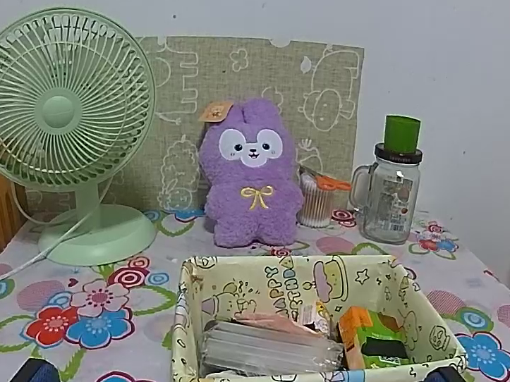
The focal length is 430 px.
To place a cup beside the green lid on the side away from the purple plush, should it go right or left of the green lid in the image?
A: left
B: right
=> B
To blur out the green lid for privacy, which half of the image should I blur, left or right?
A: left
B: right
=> B
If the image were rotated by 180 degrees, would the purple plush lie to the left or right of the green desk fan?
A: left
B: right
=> A
